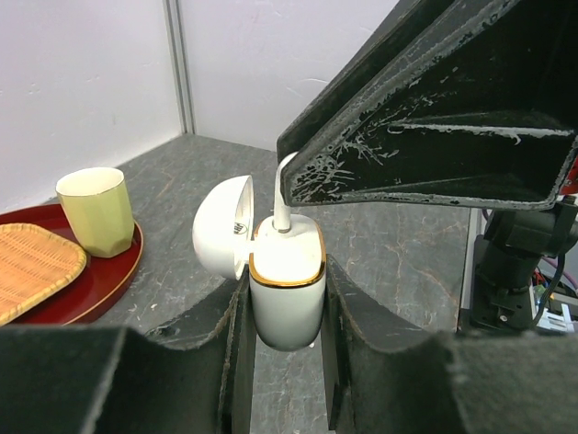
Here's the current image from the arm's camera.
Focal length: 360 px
Q1. what's the real distance point [269, 363] to point [243, 36]
A1. ~70.2 centimetres

Q2. what's the real distance point [370, 39] to point [323, 277]
A2. ~7.9 centimetres

Q3. what's the real distance point [382, 365] to point [180, 97]
A3. ~99.5 centimetres

